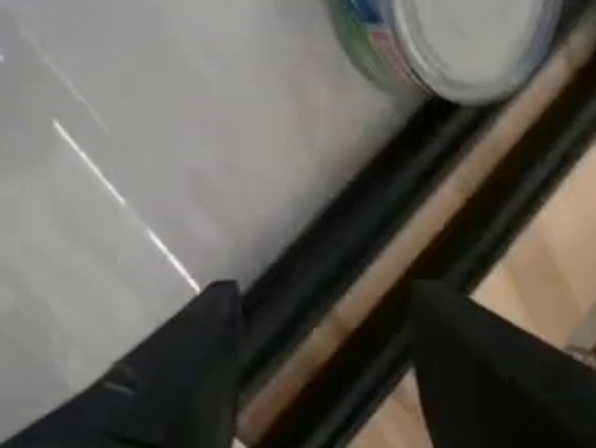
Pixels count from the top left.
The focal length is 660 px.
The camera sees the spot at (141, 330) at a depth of 9 inches.
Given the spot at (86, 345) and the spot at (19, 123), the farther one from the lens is the spot at (86, 345).
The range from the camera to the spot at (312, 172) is 10 inches.
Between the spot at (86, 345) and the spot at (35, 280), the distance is 1 inch.
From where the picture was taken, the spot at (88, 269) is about 8 inches away.
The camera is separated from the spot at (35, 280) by 8 inches.
